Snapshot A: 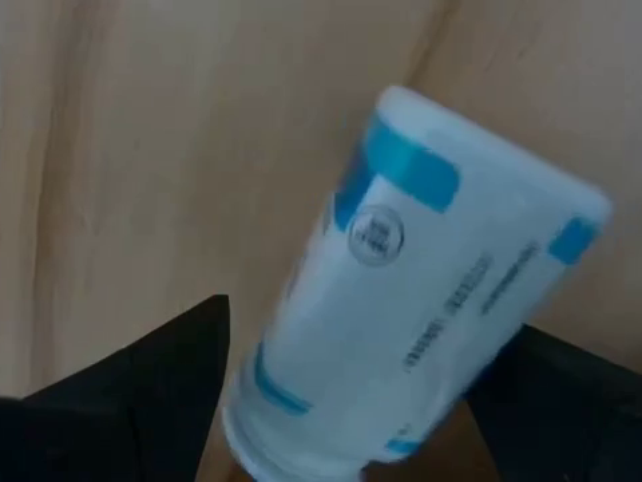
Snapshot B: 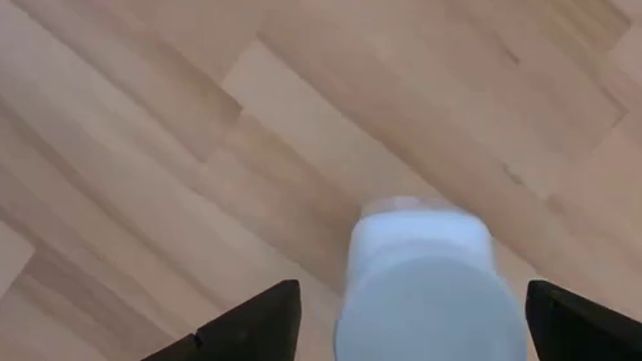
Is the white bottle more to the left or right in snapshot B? right
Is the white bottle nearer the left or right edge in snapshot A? right
